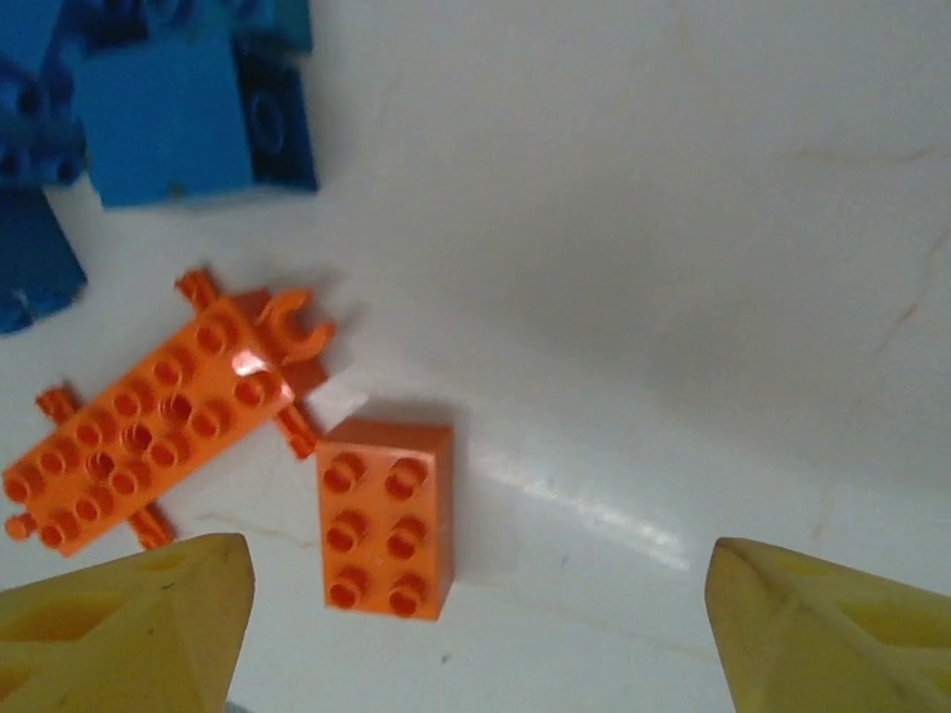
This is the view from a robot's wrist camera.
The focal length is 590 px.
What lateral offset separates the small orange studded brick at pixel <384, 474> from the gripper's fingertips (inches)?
0.9 inches to the left
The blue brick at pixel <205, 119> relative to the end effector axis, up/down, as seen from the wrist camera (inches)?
2.4 inches up
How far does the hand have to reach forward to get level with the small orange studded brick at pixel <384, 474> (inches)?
approximately 1.8 inches
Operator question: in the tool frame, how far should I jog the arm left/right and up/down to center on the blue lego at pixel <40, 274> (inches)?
4.7 inches to the left, 0.9 inches up
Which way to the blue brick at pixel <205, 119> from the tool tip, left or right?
left
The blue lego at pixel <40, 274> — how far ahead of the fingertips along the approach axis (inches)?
approximately 3.2 inches
